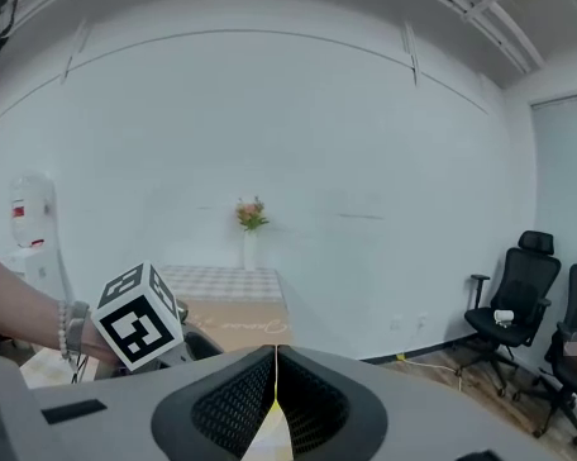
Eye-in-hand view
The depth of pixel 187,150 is 0.876 m.
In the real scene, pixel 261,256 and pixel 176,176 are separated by 0.605 m, point to point.
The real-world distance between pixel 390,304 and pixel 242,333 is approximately 1.073 m.
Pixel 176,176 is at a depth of 0.884 m.
